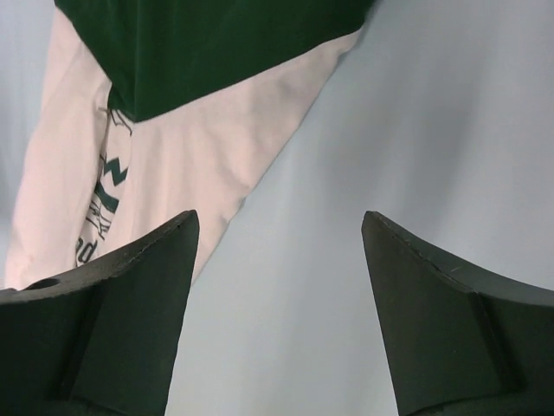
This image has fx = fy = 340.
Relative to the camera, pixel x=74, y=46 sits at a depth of 13 inches.
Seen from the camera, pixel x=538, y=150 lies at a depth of 7 inches.
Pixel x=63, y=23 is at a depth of 13 inches.
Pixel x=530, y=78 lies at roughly 7 inches from the camera.
